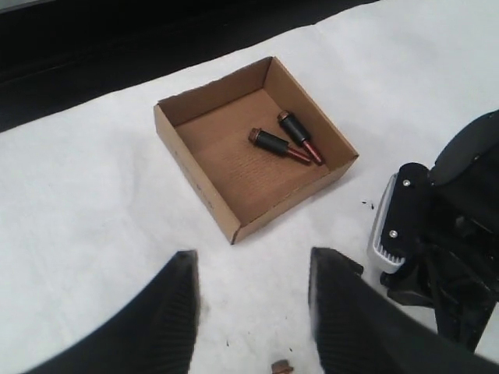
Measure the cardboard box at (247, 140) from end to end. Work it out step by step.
Physical size: about 15.5 cm
Opposite edges: (188, 179), (311, 99)
Apparent size = sqrt((311 - 188)^2 + (179 - 99)^2) = 147 px
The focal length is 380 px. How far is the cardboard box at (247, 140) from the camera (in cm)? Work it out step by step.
Depth = focal length * physical size / apparent size = 380 * 15.5 / 147 = 40.1 cm
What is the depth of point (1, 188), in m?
0.363
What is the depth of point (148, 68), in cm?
45.7
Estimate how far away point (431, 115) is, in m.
0.490
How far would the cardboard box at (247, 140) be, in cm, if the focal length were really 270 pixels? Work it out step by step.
Depth = focal length * physical size / apparent size = 270 * 15.5 / 147 = 28.5 cm
